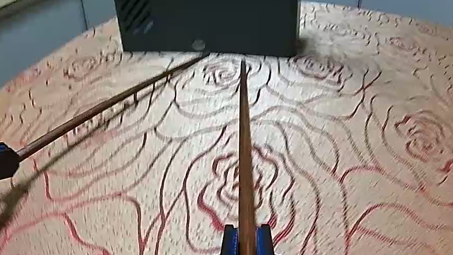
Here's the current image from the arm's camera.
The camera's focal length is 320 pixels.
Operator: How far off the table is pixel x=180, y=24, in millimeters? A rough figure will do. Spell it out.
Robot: Thirty-three millimetres.
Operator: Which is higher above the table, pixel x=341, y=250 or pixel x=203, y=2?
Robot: Pixel x=203, y=2.
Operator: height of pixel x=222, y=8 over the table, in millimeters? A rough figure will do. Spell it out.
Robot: Fifty-one millimetres.
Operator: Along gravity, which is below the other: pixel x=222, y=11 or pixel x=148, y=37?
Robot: Pixel x=148, y=37.
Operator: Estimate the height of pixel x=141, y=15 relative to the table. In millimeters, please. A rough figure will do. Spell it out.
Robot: Forty-six millimetres.
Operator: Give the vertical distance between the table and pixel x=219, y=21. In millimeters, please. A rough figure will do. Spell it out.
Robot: Thirty-seven millimetres.
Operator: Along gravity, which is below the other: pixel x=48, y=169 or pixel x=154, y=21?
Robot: Pixel x=48, y=169.
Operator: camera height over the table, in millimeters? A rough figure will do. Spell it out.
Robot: One hundred twenty-five millimetres.
